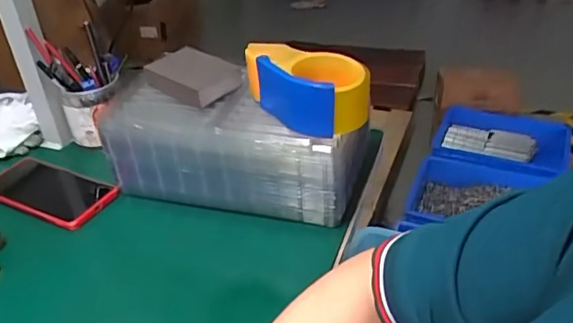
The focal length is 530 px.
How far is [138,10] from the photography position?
7.319 ft

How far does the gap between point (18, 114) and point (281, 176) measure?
442 mm

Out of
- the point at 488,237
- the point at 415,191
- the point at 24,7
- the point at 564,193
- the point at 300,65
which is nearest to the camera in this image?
the point at 564,193

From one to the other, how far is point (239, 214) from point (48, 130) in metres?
0.312

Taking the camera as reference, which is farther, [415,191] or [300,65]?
[415,191]

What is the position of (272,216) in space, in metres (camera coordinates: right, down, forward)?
(-0.016, 0.061, 0.579)

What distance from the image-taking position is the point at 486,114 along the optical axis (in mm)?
1782

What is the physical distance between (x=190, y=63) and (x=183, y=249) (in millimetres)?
213

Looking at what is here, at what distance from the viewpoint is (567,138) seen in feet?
5.182

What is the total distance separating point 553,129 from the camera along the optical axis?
1.637 metres

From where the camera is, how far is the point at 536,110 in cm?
194.2

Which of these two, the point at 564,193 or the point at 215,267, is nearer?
the point at 564,193

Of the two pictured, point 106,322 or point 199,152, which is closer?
point 106,322

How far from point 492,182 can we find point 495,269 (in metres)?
1.327

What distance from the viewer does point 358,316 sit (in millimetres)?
357

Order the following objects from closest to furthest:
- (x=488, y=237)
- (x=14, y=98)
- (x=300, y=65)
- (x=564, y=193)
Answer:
(x=564, y=193) < (x=488, y=237) < (x=300, y=65) < (x=14, y=98)

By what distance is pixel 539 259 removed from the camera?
26.1 centimetres

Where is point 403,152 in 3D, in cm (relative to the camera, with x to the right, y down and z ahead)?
(42.0, -3.2, 188.8)

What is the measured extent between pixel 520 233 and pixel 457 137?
150.0cm

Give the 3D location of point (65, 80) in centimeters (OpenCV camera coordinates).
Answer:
(-27.3, -9.9, 65.4)

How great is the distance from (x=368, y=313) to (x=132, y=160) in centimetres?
34.0

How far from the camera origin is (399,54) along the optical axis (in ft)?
7.655

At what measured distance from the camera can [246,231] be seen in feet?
1.893
